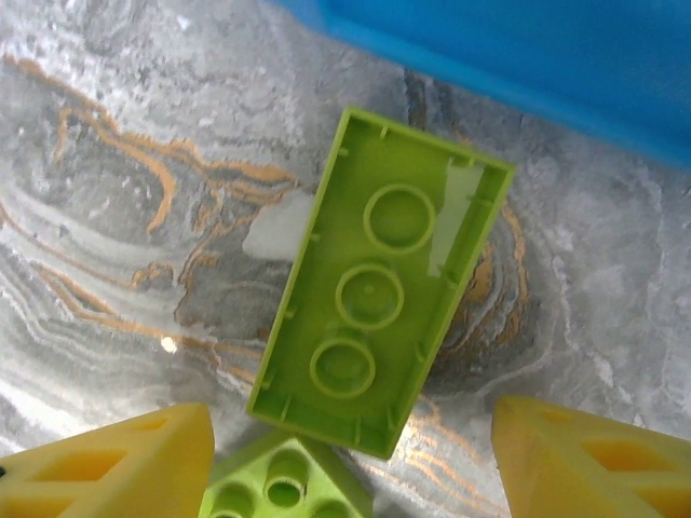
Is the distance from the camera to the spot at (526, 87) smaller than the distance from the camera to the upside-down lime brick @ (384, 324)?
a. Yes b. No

a

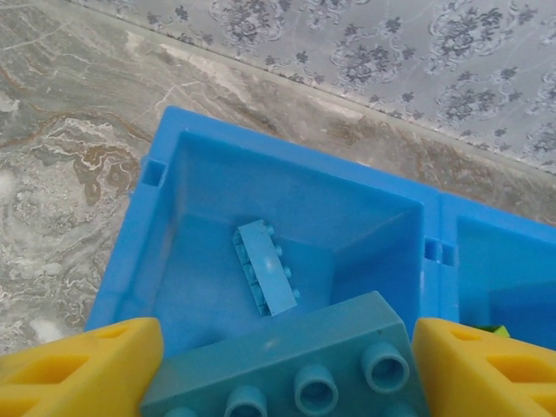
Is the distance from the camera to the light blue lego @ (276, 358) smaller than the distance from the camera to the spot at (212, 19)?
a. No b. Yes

b

